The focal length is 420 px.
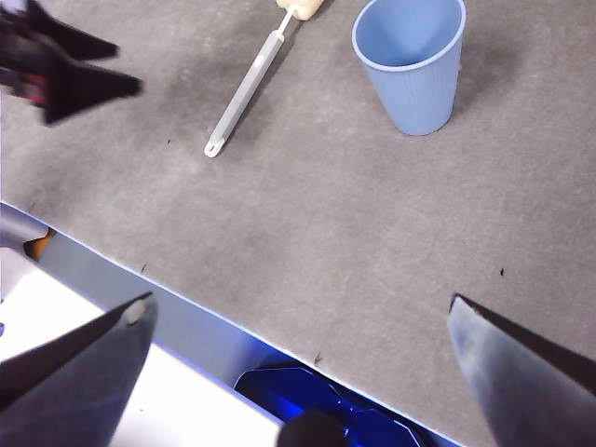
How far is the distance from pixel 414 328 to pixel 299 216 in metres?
0.150

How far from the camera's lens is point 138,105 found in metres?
0.557

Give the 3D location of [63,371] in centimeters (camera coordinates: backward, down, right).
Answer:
(-8.5, 3.0, -4.9)

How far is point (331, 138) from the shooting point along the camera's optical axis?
0.430m

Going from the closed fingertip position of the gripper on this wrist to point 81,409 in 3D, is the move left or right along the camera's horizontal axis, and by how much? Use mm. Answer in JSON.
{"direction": "left", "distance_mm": 49}

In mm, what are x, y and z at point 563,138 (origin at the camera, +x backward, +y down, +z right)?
(-347, -69, 213)

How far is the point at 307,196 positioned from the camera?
415 mm

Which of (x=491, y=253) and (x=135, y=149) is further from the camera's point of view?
(x=135, y=149)

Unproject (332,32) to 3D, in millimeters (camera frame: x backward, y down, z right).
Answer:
(-483, -218, 31)

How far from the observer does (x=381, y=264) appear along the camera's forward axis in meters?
0.363

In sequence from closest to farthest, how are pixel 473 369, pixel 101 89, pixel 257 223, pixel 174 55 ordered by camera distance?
pixel 473 369 → pixel 101 89 → pixel 257 223 → pixel 174 55

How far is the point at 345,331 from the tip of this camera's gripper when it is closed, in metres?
0.231

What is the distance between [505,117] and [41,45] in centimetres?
38.0

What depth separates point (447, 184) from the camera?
36.8 centimetres

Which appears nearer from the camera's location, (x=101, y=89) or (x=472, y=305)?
(x=472, y=305)

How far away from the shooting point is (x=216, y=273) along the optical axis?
0.419 metres

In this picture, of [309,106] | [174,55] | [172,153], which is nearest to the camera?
[309,106]

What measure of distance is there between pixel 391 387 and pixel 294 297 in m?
0.111

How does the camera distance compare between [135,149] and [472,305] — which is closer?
[472,305]

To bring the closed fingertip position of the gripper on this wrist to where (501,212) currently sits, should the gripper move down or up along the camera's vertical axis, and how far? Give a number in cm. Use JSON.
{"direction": "up", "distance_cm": 3.4}

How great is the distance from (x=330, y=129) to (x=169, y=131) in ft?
0.696

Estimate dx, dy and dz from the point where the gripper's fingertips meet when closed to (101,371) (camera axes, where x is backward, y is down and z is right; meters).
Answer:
(0.036, 0.009, -0.047)

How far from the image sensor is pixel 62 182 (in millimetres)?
554

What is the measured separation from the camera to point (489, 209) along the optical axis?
34.8cm

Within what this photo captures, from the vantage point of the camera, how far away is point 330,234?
1.283 ft

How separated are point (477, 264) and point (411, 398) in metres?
0.116

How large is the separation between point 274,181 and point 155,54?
29.7 cm
